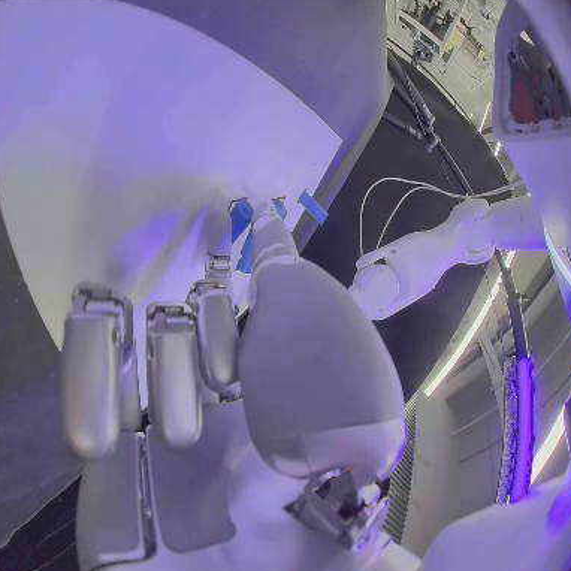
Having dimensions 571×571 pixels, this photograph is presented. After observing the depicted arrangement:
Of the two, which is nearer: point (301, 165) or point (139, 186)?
point (139, 186)

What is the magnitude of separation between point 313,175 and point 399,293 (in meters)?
0.255

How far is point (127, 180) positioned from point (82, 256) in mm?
33

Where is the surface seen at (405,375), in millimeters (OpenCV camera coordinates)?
(711, 414, 1038)

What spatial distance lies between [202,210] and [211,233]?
0.077 ft

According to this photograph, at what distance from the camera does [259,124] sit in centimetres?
11.1

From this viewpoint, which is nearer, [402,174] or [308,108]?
[308,108]

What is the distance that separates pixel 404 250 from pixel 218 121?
16.23 inches

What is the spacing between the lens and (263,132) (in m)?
0.120

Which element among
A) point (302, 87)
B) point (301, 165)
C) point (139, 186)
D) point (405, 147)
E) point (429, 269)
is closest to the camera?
point (139, 186)

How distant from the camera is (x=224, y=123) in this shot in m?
0.087

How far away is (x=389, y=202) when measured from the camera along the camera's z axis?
685mm

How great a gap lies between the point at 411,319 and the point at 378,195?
0.576 meters

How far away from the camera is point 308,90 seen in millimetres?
134

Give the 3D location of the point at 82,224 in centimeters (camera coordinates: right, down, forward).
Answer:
(-7.6, -1.9, 5.0)

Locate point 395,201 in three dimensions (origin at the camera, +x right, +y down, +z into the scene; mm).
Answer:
(417, -245, 679)

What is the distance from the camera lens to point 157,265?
0.352 ft

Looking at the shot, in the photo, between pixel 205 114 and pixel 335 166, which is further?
pixel 335 166

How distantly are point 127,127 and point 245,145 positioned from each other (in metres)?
0.078

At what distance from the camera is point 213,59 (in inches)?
2.27

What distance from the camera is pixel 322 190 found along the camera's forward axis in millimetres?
435

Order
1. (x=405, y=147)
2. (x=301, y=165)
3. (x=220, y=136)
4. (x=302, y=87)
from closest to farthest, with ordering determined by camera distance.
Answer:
(x=220, y=136) < (x=302, y=87) < (x=301, y=165) < (x=405, y=147)

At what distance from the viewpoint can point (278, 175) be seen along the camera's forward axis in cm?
18.1
